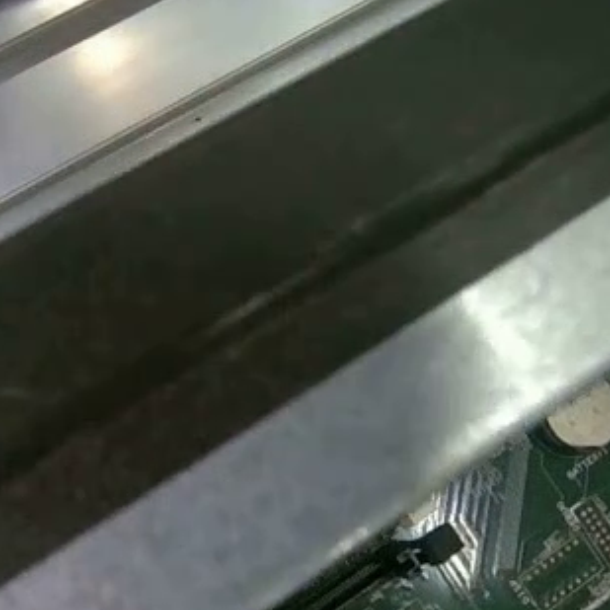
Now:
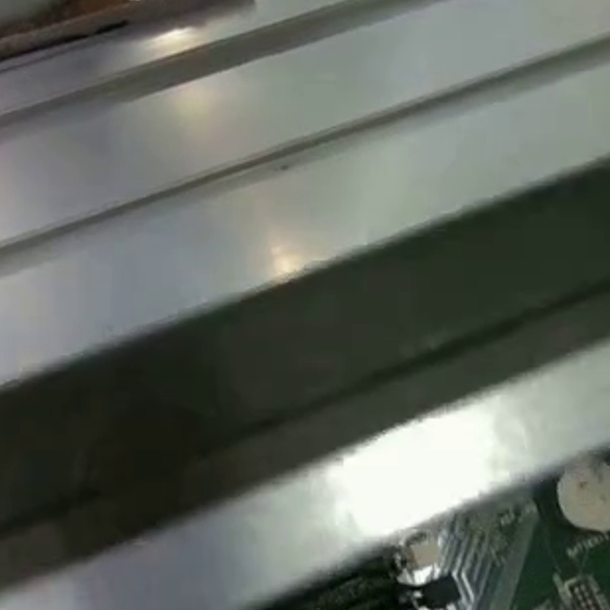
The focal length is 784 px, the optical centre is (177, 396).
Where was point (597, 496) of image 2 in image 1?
[588, 410]
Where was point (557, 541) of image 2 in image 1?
[555, 466]
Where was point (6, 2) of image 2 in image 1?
out of view
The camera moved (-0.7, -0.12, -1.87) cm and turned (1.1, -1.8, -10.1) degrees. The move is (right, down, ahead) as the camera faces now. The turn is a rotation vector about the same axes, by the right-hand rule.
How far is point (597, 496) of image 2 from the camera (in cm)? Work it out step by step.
Match in image 1: (588, 410)
Lens distortion: small
With the camera's turn undone = (588, 410) rotated by (-1.1, 1.8, 10.1) degrees = (610, 501)
Disparity in x = 610 - 597 = 13 px
Pixels from centre = 610 - 177 = 433 px
Depth = (focal length × move right - pixels from centre × move ahead) / disparity = (784 × (-0.7) - 433 × (-1.87)) / 13 = (-548.8 - (-809.71)) / 13 = 260.91 / 13 = 20.1 cm
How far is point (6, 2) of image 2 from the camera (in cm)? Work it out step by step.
Match in image 1: out of view, so can't triangulate
Depth ≈ 23.0 cm
